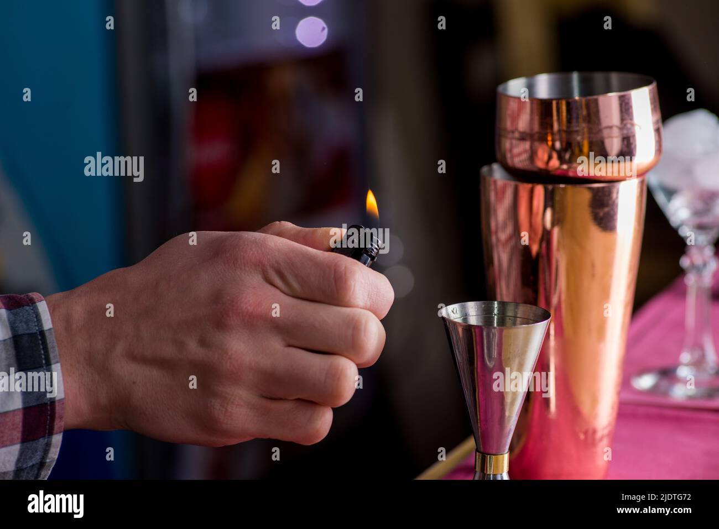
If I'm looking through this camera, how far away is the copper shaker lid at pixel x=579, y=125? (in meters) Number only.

0.608

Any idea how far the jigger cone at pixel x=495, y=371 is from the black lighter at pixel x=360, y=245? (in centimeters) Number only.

9.1

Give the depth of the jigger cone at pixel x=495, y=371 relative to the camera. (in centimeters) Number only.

54.0

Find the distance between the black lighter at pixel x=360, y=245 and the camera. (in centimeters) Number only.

57.9

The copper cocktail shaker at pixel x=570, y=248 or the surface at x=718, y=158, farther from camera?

surface at x=718, y=158

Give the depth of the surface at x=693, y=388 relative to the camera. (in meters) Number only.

0.809

